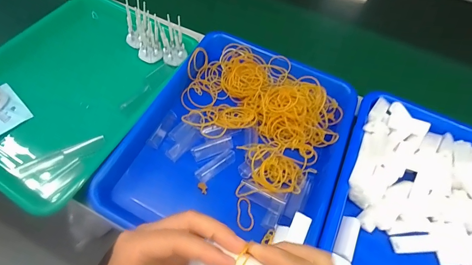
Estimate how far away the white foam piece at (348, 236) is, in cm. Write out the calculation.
Edges: (352, 216), (342, 257)
Real size ≈ 4.7 cm
Size in pixels = √((352 − 342)² + (257 − 216)²) = 42 px
Focal length ≈ 300 px
Depth = focal length × real size / size in pixels = 300 × 4.7 / 42 = 33.6 cm
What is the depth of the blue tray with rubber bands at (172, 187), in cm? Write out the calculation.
Edges: (95, 173), (318, 240)
Real size ≈ 31.0 cm
Size in pixels = √((318 − 95)² + (240 − 173)²) = 233 px
Depth = focal length × real size / size in pixels = 300 × 31.0 / 233 = 39.9 cm
